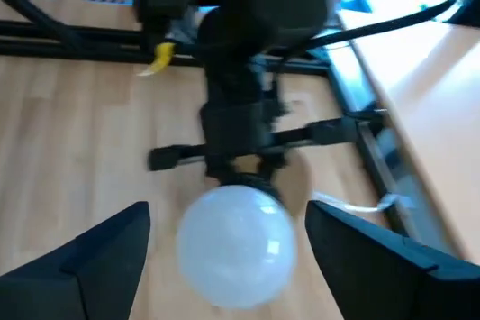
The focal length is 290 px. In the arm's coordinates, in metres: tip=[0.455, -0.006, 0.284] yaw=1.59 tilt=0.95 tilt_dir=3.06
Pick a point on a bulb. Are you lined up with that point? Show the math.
Bulb: at (236, 237)
Where the gripper would land, going straight down: (176, 312)
Error right in the image: about 0.012 m
Error up in the image: about 0.006 m
Image right, in the arm's axes = (cos(yaw), sin(yaw)) = (cos(1.59), sin(1.59)) = (-0.019, 1.000)
Image up, in the arm's axes = (-sin(yaw), cos(yaw)) = (-1.000, -0.019)
Move = error right * image right + error up * image up = 0.012 * (-0.019, 1.000) + 0.006 * (-1.000, -0.019) = (-0.006, 0.012) m
New position = tip + move = (0.455, -0.006) + (-0.006, 0.012) = (0.449, 0.006) m
Length of the move = sqrt((-0.006)^2 + 0.012^2) = 0.013 m
Lined up (within 0.02 m)? 0.013 < 0.02, so yes
